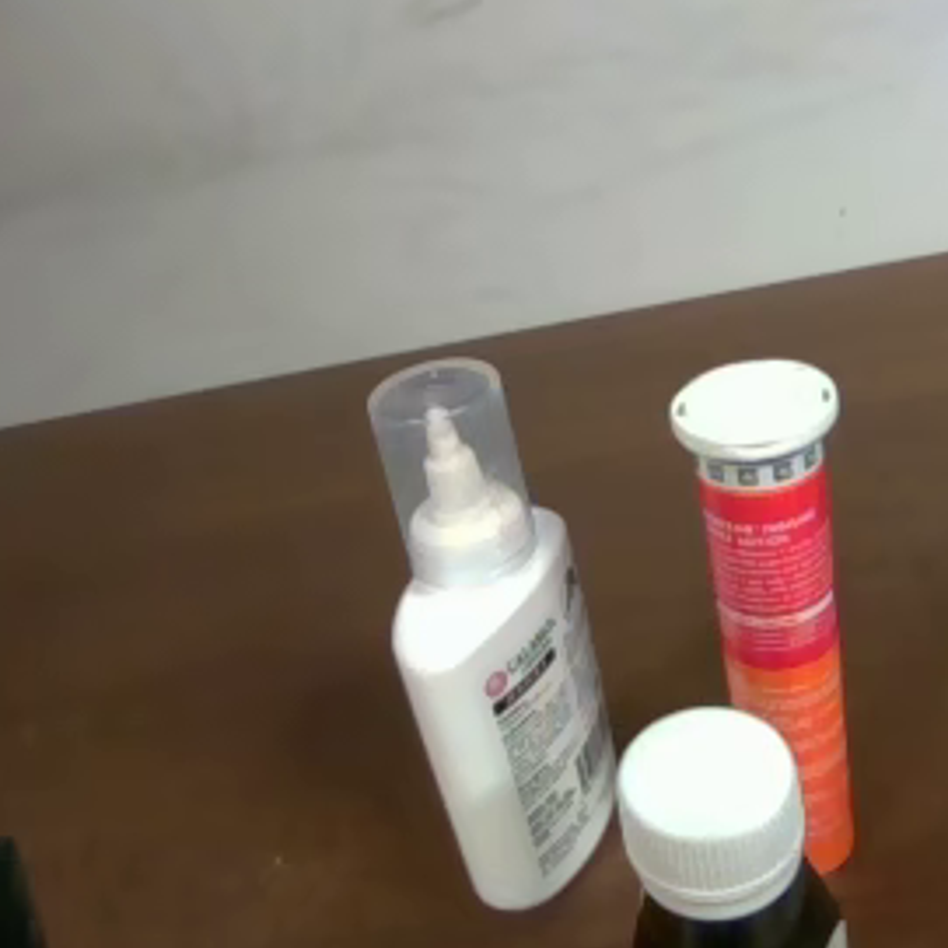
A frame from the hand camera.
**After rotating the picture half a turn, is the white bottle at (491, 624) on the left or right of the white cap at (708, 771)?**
Right.

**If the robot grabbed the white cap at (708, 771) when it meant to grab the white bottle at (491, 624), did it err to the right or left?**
Right.

